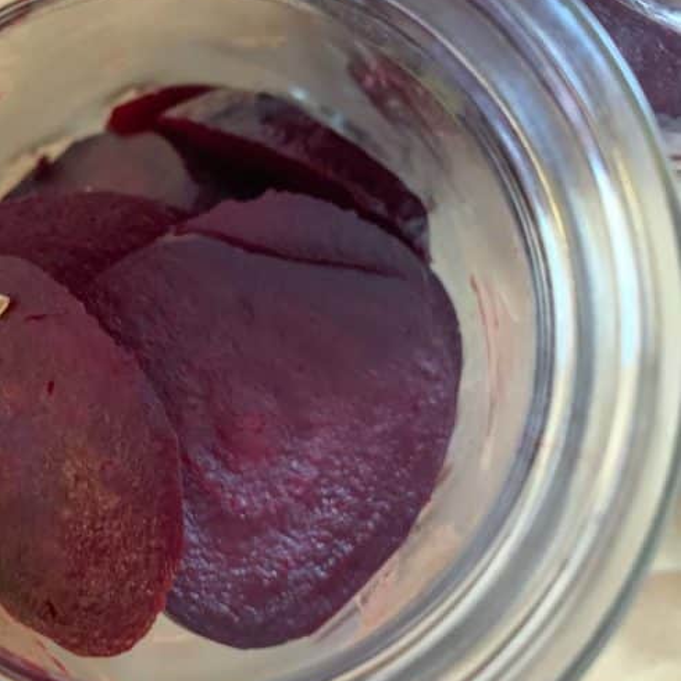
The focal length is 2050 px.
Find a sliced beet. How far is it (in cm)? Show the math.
Location: (288, 416)
Edge pixels: (275, 207), (306, 634)
Size in pixels = √((306 - 275)² + (634 - 207)²) = 428 px
Real size ≈ 5.6 cm
Distance from the camera = focal length · real size / size in pixels = 2050 · 5.6 / 428 = 26.8 cm
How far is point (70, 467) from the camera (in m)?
0.26
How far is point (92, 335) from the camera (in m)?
0.26
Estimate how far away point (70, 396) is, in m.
0.26
